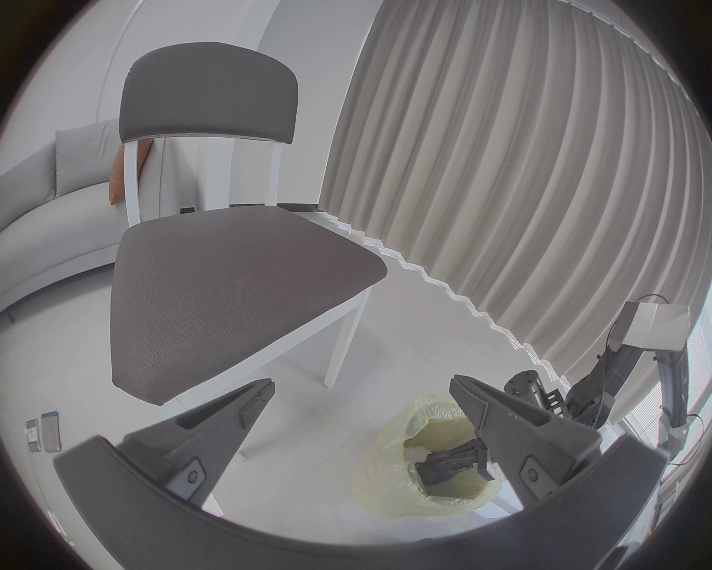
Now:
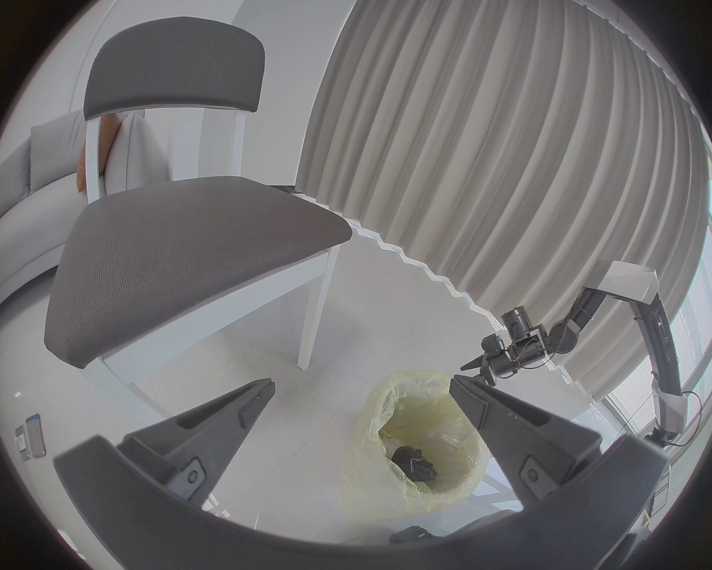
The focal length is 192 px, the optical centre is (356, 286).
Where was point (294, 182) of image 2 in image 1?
[317, 201]
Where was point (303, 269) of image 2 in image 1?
[343, 303]
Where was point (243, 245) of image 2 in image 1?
[299, 289]
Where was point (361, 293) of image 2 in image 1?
[384, 314]
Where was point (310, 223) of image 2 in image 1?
[351, 263]
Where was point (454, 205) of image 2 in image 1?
[475, 225]
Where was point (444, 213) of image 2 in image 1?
[465, 234]
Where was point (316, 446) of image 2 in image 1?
[340, 461]
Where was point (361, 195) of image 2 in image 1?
[383, 215]
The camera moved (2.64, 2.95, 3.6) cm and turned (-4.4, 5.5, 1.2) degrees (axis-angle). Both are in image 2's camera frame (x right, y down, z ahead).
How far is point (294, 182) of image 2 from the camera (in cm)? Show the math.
In image 1: (317, 201)
Lens distortion: too large to triangulate
Depth by eye ≈ 188.8 cm
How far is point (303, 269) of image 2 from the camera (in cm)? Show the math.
In image 1: (343, 303)
Lens distortion: small
Corrected for the turn = (343, 303) rotated by (4.4, -5.5, -1.2) degrees = (325, 289)
Shift in x = 325 - 303 = 22 px
Pixels from centre = 325 - 356 = -31 px
Depth = (focal length · move right - pixels from centre · move ahead) / shift = (192 · 2.64 - (-31) · 3.6) / 22 = (506.88 - (-111.6)) / 22 = 618.48 / 22 = 28.1 cm
